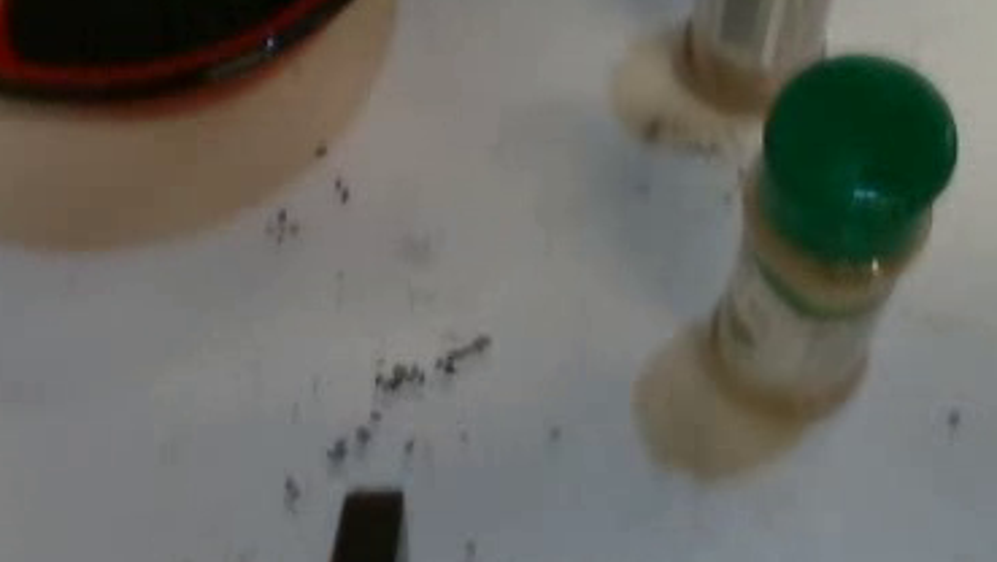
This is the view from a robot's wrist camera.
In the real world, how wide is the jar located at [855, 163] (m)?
Roughly 0.035m
